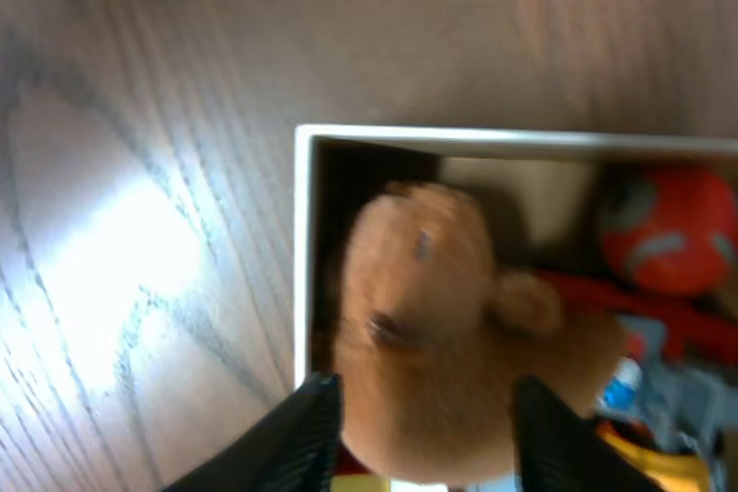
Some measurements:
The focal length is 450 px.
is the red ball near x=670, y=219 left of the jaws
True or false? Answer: False
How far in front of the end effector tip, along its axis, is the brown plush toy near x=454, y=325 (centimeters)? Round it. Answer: 4 centimeters
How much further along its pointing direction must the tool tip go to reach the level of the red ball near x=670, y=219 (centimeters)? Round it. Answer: 9 centimeters
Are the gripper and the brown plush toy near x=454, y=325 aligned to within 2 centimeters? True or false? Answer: True
